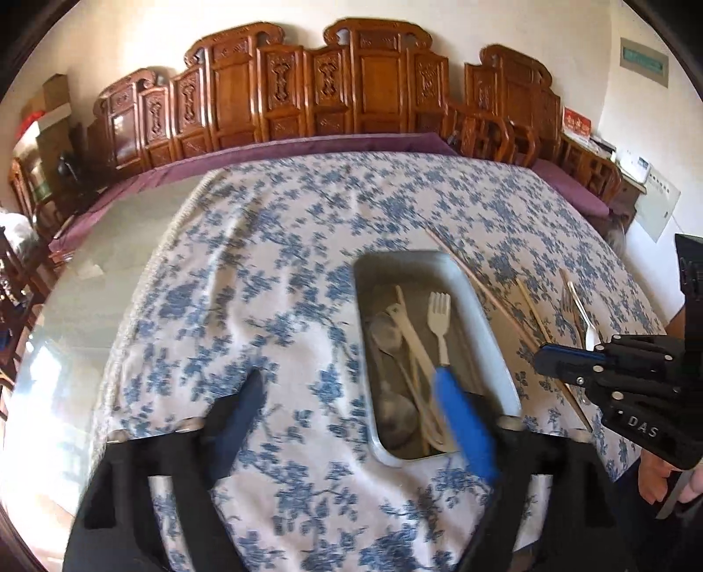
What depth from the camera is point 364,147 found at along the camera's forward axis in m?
0.975

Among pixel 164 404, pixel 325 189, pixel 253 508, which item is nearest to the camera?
pixel 253 508

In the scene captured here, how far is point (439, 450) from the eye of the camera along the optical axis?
196 millimetres

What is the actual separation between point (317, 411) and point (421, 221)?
1.096 feet

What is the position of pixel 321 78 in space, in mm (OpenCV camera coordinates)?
(-138, -1024, 942)

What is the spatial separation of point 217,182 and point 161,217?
159mm

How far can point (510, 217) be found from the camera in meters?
0.455

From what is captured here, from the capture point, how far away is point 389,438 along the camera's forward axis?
21.0 centimetres

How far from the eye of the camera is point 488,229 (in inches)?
16.49

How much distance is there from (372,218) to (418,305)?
189 millimetres

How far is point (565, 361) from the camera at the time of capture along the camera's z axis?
0.129 metres

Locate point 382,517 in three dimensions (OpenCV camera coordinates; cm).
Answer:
(2.5, 17.8, 16.7)

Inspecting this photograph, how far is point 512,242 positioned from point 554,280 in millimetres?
100

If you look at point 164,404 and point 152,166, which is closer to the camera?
point 164,404

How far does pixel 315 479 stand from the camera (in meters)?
0.189

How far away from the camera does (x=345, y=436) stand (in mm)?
214

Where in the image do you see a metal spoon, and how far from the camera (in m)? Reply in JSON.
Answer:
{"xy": [387, 336], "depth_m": 0.266}

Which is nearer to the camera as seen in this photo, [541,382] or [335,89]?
[541,382]
